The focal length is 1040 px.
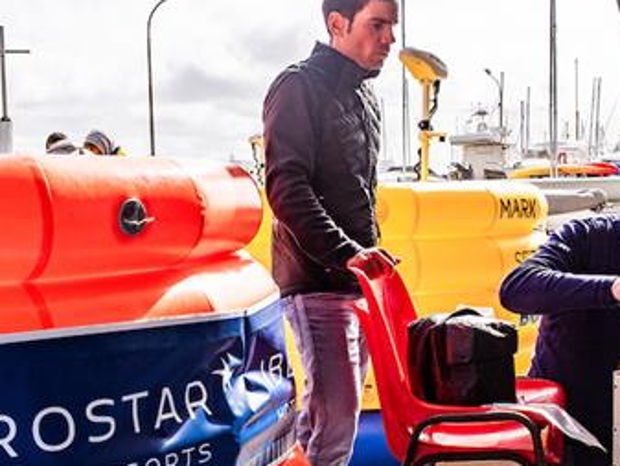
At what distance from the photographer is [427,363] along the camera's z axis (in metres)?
3.24

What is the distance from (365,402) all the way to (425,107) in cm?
247

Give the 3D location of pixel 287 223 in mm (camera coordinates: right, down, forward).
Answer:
(-79, -30, 3615)

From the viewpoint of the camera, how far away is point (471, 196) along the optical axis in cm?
590

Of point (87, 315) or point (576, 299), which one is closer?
point (87, 315)

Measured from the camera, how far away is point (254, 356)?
2.97 meters

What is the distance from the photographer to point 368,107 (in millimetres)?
3989

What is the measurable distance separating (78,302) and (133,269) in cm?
20

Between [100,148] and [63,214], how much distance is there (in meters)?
5.83

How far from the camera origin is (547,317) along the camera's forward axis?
12.8 ft

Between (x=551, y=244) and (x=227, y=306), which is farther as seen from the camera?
(x=551, y=244)

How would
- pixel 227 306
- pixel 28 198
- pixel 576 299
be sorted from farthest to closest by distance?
pixel 576 299
pixel 227 306
pixel 28 198

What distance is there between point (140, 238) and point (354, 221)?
141 centimetres

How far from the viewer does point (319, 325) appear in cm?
370

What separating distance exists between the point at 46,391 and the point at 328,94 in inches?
69.9

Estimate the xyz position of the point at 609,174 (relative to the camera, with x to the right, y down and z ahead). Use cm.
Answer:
(897, -171, 3220)

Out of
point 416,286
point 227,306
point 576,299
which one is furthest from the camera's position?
point 416,286

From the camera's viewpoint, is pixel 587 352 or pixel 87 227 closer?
pixel 87 227

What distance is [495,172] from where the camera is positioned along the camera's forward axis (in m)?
32.7

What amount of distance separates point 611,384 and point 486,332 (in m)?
0.79

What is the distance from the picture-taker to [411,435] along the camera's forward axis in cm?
314

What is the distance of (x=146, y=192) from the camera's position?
2.56 m

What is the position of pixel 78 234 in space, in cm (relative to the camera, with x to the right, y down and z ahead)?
(-54, 0, 239)
